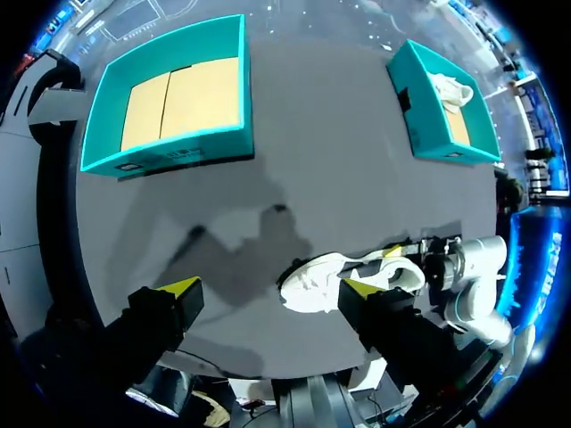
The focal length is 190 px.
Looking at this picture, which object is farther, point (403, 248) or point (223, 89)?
point (223, 89)

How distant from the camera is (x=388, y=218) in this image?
38.1 cm

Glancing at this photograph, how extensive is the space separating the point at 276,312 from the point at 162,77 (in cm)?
67.4

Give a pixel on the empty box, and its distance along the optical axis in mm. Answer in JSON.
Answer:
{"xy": [170, 156], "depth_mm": 295}

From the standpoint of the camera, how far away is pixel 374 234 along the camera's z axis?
1.253 ft

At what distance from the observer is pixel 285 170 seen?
0.372 meters

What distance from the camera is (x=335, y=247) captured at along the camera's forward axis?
0.381 meters

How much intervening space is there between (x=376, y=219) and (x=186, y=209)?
0.415 m

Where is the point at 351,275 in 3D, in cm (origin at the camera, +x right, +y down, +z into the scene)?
(13.4, 11.5, 31.5)

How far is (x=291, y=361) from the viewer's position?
15.47 inches

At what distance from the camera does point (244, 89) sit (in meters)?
0.240

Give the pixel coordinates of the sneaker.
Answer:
(348, 274)

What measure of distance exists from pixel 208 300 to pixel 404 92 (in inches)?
28.01

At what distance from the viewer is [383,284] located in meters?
0.294

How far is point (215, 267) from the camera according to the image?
0.378 meters

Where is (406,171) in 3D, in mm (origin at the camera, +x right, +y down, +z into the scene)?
(315, -100, 377)

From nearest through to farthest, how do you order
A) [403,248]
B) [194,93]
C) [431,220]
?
[403,248], [194,93], [431,220]

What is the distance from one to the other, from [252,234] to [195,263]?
145mm

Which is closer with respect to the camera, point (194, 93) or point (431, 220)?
point (194, 93)
